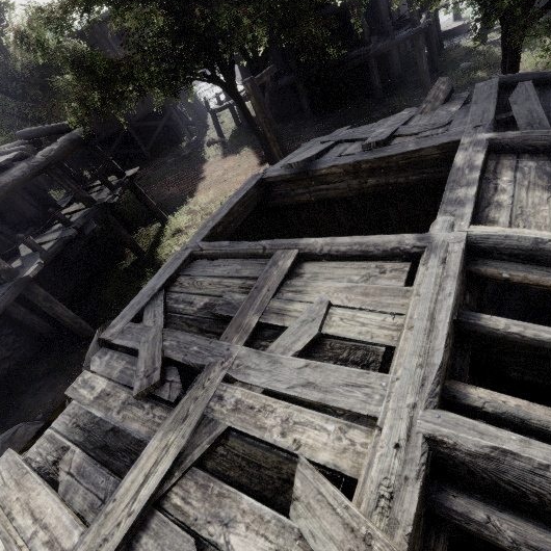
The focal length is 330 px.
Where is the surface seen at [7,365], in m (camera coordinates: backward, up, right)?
(-11.44, -2.89, -8.60)

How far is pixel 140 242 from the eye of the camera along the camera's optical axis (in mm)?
15731

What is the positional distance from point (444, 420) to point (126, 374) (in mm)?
3888

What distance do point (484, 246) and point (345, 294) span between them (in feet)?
5.28

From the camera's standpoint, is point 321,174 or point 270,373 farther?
point 321,174

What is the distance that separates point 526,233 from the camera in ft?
11.0

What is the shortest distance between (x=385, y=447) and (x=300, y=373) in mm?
1046

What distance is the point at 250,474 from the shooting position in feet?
9.55

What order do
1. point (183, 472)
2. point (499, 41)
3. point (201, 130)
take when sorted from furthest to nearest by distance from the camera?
point (201, 130), point (499, 41), point (183, 472)

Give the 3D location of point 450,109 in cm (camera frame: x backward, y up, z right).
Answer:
(-639, 334, 353)

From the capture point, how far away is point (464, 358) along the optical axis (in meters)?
3.14

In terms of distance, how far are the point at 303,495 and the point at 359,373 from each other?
104 centimetres

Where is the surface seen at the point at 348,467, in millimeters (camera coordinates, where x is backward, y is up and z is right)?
(-2569, -1479, 573)

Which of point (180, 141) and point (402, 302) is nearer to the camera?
point (402, 302)

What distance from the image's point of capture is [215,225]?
22.1 ft

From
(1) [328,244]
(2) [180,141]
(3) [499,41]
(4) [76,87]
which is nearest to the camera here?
(1) [328,244]

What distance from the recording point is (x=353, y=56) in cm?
1715

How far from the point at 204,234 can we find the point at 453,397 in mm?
5150

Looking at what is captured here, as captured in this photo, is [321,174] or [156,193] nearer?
[321,174]

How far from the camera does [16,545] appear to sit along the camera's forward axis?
10.9 ft

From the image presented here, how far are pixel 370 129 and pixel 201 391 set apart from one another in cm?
691

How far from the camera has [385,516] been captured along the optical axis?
2.17 metres

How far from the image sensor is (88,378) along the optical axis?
4977mm
